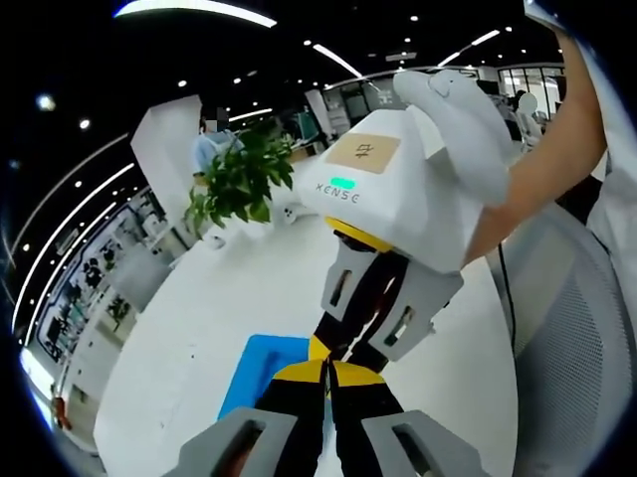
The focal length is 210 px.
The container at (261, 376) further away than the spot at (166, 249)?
No.
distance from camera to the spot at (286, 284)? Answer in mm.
Around 451mm.
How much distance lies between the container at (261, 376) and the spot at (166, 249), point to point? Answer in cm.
Around 391.4cm.
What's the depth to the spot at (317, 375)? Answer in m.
Around 0.090m.
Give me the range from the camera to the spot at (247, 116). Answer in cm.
Around 391.0cm.
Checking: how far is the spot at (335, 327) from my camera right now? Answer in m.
Around 0.140m.
